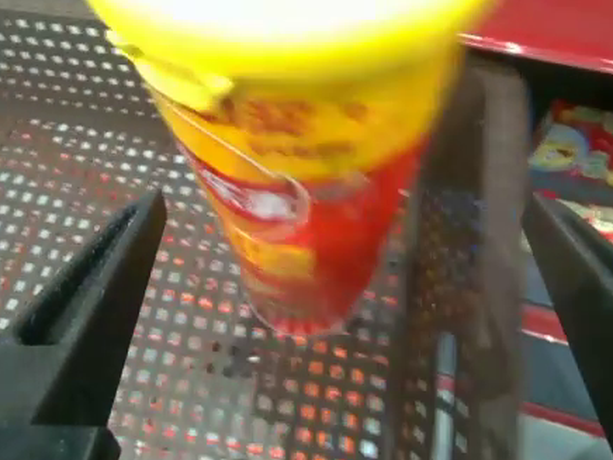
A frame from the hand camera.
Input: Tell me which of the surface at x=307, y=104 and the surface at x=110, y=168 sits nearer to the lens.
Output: The surface at x=307, y=104
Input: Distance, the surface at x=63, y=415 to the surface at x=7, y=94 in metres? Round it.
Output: 0.31 m
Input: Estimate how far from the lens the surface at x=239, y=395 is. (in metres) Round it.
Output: 0.25 m
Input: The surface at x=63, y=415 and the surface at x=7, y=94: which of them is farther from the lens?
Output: The surface at x=7, y=94
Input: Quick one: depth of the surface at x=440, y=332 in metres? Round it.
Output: 0.22 m
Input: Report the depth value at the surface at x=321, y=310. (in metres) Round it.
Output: 0.20 m
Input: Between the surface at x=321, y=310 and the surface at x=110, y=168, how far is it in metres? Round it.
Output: 0.19 m
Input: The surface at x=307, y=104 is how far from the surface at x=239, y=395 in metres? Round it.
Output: 0.20 m
